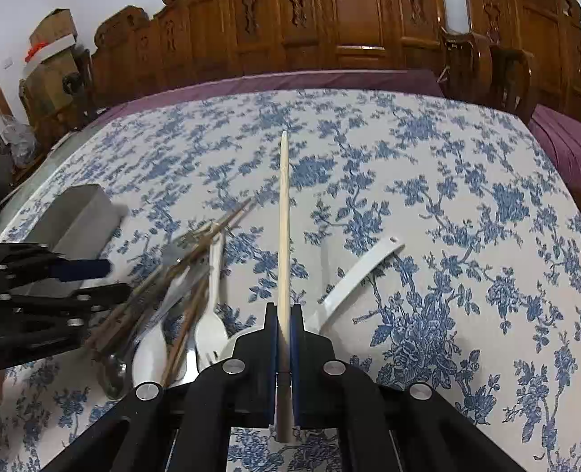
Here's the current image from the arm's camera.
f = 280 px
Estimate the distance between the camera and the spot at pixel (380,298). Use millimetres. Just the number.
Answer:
190
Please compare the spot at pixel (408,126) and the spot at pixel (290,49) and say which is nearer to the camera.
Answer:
spot at pixel (408,126)
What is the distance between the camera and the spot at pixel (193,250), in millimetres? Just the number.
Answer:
241
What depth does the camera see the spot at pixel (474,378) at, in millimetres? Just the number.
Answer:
134
